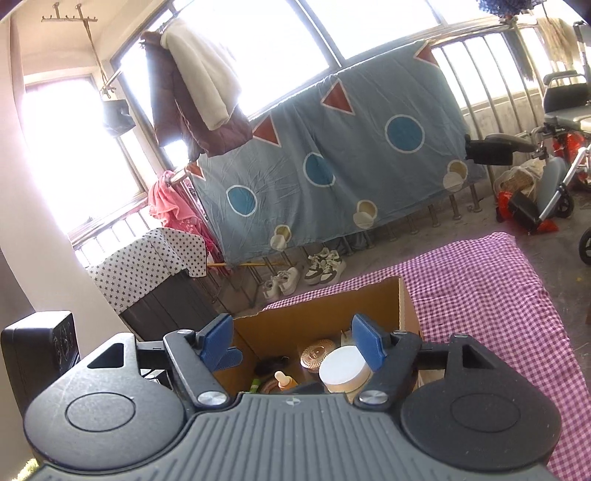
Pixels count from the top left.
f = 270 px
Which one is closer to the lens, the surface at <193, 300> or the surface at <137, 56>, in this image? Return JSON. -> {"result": "surface at <193, 300>"}
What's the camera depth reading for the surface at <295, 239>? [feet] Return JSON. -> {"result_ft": 5.5}
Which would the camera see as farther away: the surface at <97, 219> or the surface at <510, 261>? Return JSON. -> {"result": "surface at <97, 219>"}
